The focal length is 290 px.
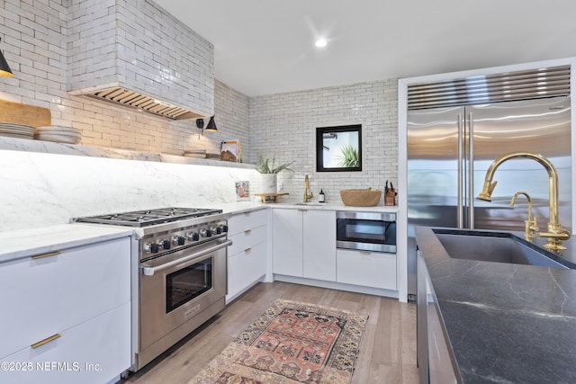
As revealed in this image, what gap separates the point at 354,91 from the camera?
3.85 m

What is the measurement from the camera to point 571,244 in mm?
1271

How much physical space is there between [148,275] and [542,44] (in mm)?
3936

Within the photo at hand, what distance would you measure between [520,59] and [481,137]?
3.51 ft

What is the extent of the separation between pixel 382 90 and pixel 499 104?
4.34 feet

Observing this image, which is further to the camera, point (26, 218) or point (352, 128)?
point (352, 128)

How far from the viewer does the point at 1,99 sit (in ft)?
5.60

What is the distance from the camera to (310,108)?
409 centimetres

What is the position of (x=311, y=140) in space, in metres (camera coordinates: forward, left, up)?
(4.09, -0.34, 0.73)

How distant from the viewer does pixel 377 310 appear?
2.81 meters

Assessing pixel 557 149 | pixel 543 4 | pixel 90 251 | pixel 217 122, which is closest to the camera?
pixel 90 251

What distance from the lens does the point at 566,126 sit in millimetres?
2643

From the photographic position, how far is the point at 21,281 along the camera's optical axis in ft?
4.23

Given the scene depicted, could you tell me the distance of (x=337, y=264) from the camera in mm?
3279

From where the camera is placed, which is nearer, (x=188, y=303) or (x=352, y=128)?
(x=188, y=303)

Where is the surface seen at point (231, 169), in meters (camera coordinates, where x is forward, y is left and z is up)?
(3.87, 0.75, 0.30)

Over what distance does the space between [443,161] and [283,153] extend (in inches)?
84.2

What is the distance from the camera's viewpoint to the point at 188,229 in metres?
2.21

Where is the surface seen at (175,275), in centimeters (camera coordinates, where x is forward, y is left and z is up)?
(210, 81, -61)

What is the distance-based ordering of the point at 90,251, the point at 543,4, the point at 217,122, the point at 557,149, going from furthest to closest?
the point at 217,122, the point at 557,149, the point at 543,4, the point at 90,251

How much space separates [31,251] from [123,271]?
19.9 inches

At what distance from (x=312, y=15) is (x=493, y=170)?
6.07ft
